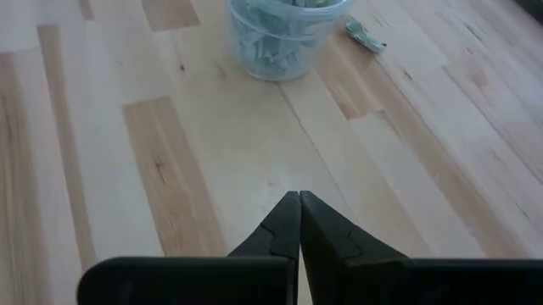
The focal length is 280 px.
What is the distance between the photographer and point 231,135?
22.1 centimetres

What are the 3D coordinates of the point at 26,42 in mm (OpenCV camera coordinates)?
(-200, -91, 222)

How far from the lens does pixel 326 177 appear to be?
0.724ft

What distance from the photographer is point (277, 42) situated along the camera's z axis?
0.203m

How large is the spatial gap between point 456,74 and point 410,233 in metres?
0.212

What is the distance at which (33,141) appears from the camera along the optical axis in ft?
0.617

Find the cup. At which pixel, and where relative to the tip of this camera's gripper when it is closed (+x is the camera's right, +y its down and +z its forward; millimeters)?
[280,34], offset (-5, -103, 84)

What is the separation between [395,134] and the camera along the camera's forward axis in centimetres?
25.6

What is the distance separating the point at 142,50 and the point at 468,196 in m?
0.314

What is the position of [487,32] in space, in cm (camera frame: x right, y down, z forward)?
(29.0, -16.5, 37.0)

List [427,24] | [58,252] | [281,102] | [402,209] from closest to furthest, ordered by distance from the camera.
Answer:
1. [58,252]
2. [402,209]
3. [281,102]
4. [427,24]

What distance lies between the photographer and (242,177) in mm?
206

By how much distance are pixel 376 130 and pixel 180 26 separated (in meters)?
0.210

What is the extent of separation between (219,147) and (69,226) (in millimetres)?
108

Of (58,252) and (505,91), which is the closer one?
(58,252)

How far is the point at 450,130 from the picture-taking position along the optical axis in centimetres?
27.2

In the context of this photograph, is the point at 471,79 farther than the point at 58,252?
Yes

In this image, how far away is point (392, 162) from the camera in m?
0.241
